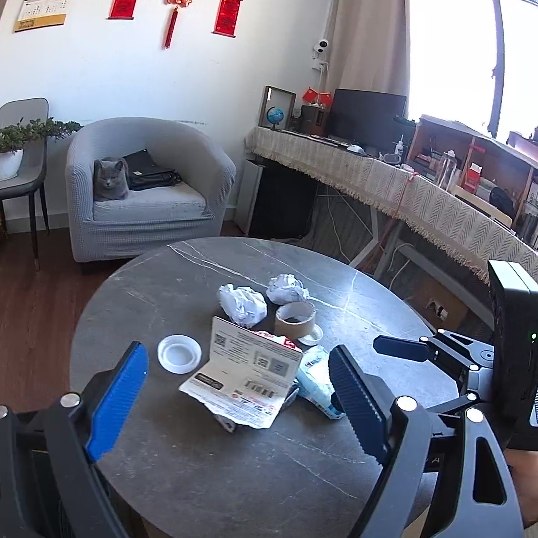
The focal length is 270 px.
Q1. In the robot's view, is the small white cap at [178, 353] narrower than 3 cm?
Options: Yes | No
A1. No

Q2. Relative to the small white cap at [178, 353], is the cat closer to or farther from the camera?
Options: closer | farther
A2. farther

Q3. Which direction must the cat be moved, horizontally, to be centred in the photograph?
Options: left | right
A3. right

